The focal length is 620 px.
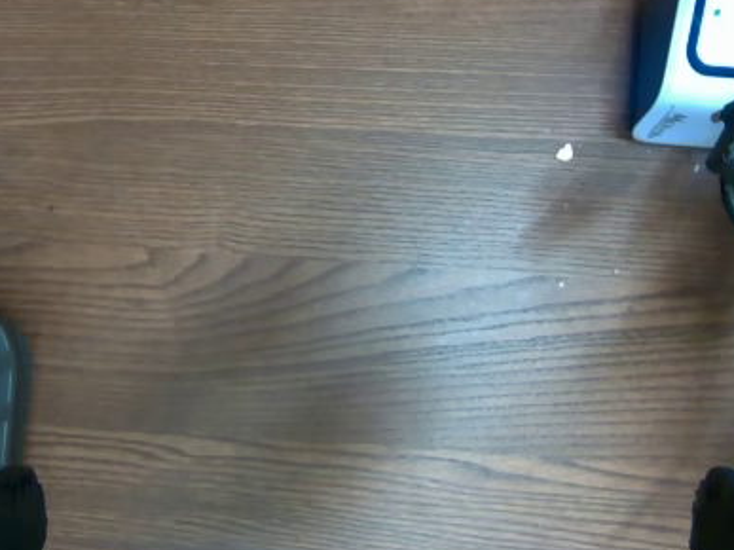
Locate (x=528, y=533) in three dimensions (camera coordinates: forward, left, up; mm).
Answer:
(400, -106, -169)

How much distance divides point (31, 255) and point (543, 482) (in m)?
0.377

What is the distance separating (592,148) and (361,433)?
0.246 metres

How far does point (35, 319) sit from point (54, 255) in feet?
0.149

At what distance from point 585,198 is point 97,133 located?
0.336m

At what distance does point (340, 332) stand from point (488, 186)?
0.458ft

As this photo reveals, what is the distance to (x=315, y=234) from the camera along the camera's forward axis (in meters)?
0.416

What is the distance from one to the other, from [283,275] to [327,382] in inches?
3.01

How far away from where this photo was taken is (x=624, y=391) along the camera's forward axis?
0.406 meters

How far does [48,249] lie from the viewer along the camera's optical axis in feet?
1.367

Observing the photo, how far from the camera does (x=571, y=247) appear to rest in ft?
1.356

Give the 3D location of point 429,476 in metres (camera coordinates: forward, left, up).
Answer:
(0.403, -0.041, -0.133)

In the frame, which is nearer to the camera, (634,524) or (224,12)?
(634,524)

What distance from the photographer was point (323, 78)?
0.424m

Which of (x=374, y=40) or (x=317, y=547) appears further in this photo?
(x=374, y=40)

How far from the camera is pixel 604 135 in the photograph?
0.419 metres

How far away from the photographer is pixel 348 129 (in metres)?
0.421

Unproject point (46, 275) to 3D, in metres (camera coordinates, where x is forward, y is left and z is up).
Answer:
(0.415, 0.218, -0.001)

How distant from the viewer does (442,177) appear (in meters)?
0.418

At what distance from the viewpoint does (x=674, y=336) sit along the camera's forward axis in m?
0.408
